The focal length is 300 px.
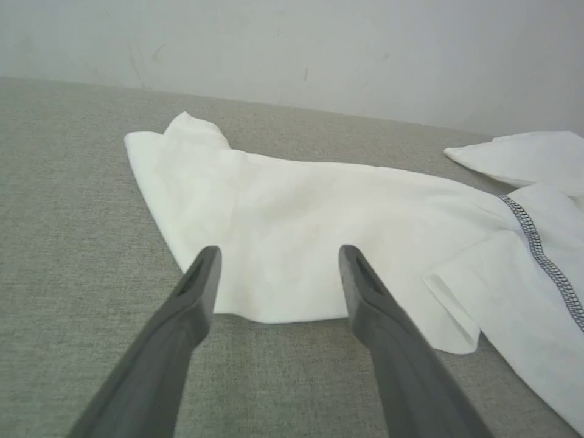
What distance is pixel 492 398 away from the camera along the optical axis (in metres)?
0.144

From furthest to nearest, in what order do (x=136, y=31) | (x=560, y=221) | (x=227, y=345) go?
(x=136, y=31), (x=560, y=221), (x=227, y=345)

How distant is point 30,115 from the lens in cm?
25.0

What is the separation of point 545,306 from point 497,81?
0.521m

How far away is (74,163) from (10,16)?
384mm

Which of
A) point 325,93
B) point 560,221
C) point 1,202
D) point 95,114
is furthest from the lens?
point 325,93

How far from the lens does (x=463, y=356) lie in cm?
15.8

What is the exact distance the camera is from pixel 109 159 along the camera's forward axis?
8.60 inches

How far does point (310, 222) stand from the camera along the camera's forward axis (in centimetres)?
19.7

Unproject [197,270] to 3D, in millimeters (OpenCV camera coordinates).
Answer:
(-30, 16, 94)

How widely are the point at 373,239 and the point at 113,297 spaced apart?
6.08 inches

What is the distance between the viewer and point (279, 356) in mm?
139

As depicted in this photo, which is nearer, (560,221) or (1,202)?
(1,202)

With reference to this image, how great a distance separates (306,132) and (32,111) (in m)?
0.250

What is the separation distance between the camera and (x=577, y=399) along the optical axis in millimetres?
139

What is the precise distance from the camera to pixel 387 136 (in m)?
0.349

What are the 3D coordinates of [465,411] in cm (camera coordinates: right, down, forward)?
(3.2, 3.6, 5.2)

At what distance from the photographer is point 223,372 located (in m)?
0.130

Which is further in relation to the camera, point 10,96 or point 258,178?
point 10,96

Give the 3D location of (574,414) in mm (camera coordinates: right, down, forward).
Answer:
(141, 98, 135)

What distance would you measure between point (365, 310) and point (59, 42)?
0.570 m

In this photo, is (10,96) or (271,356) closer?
(271,356)

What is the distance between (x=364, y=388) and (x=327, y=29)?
48.6cm
